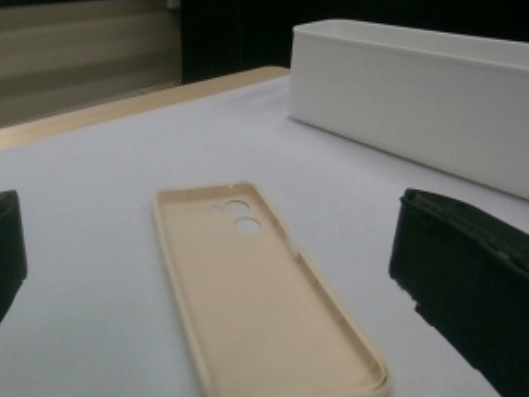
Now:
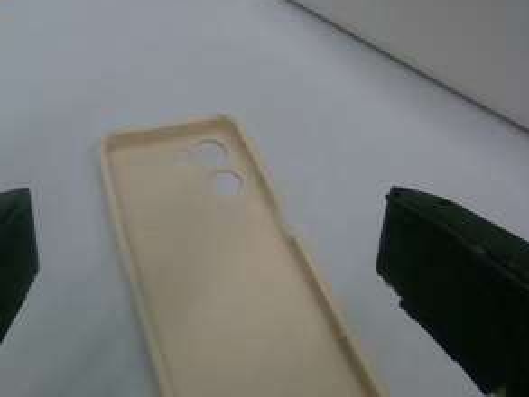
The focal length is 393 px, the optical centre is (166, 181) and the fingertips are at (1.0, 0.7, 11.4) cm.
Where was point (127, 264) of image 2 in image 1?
[171, 276]
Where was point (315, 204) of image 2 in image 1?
[321, 239]
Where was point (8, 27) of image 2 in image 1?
[89, 143]
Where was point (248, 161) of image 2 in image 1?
[265, 211]
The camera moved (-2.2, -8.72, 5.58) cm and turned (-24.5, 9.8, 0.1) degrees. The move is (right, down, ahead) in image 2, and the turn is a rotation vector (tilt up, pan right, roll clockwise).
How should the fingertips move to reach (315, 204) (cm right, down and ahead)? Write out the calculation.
Same point in image 1: (321, 239)
Lens distortion: small
With the camera's turn undone = (321, 239) rotated by (24.5, -9.8, -0.1) degrees = (250, 68)
Disparity in y = 68 − 204 = -136 px
Pixels from centre = 68 − 181 = -113 px
Depth = (focal length × move down − pixels from centre × move ahead) / disparity = (393 × (-8.72) − (-113) × 5.58) / (-136) = (-3426.96 − (-630.54)) / (-136) = -2796.42 / (-136) = 20.6 cm
Right of the camera = (x − centre x) × depth / focal length = (315 − 166) × 20.6 / 393 = 7.8 cm
Down from the camera = (y − centre y) × depth / focal length = (204 − 181) × 20.6 / 393 = 1.2 cm
From the fingertips = (right, down, depth) − fingertips = (7.8, 1.2, 20.6) − (1.0, 0.7, 11.4) = (6.8, 0.5, 9.2) cm
Would the fingertips close on that exact spot? no
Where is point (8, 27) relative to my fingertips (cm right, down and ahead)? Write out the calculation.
Same point in image 1: (89, 143)
Lens distortion: small
With the camera's turn undone = (89, 143) rotated by (24.5, -9.8, -0.1) degrees = (-3, -54)
Disparity in y = -54 − 27 = -81 px
Pixels from centre = -54 − 181 = -235 px
Depth = (focal length × move down − pixels from centre × move ahead) / disparity = (393 × (-8.72) − (-235) × 5.58) / (-81) = (-3426.96 − (-1311.3)) / (-81) = -2115.66 / (-81) = 26.1 cm
Right of the camera = (x − centre x) × depth / focal length = (8 − 166) × 26.1 / 393 = -10.5 cm
Down from the camera = (y − centre y) × depth / focal length = (27 − 181) × 26.1 / 393 = -10.2 cm
From the fingertips = (right, down, depth) − fingertips = (-10.5, -10.2, 26.1) − (1.0, 0.7, 11.4) = (-11.5, -10.9, 14.7) cm
Would the fingertips close on that exact spot? no
